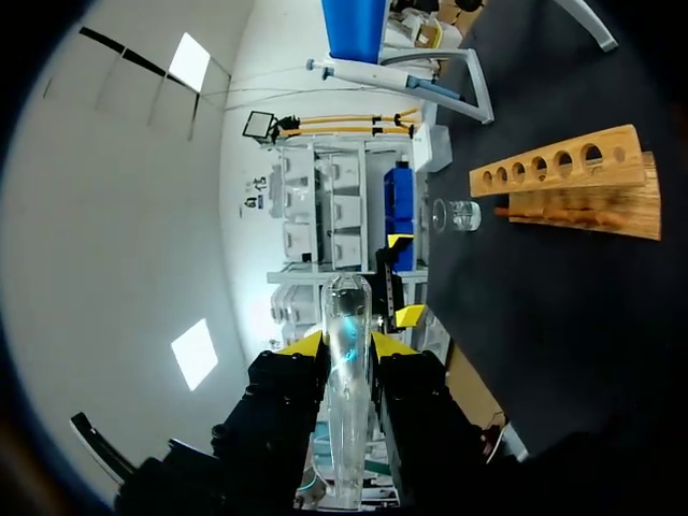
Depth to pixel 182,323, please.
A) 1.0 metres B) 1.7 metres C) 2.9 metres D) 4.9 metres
B
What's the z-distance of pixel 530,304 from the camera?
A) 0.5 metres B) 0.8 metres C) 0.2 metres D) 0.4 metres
C
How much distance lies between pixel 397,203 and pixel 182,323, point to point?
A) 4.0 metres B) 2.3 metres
B
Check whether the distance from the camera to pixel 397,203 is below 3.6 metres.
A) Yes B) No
A
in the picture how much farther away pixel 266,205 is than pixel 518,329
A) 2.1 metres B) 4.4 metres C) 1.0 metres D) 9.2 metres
A
